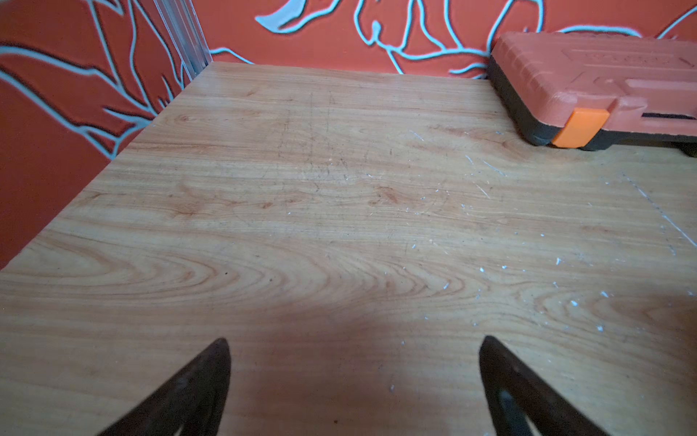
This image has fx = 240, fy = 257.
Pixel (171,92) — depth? About 378 millimeters.
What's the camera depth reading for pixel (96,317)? About 163 millimeters.
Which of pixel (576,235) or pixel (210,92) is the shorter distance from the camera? Pixel (576,235).
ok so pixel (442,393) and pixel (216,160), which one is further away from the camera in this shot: Pixel (216,160).
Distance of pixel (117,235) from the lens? About 202 millimeters.
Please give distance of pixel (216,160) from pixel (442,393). About 274 millimeters.
